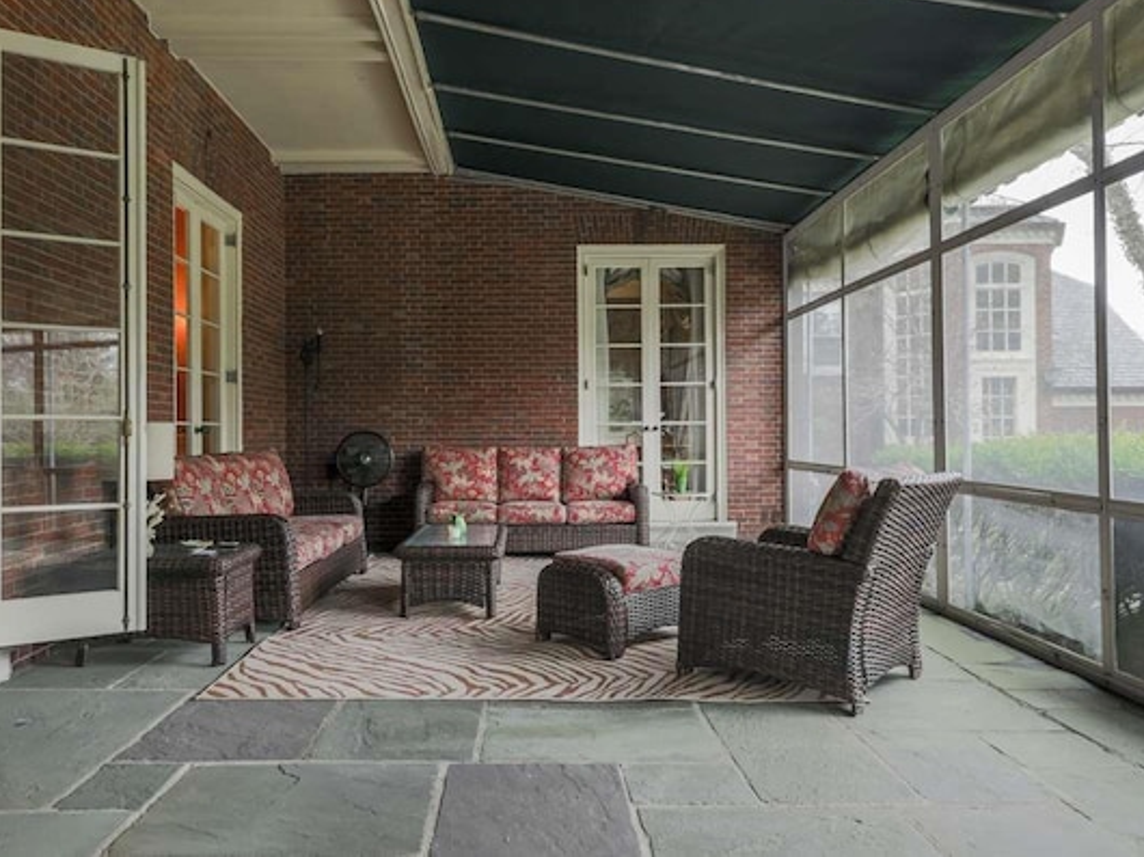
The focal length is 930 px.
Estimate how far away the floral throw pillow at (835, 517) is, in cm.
347.7
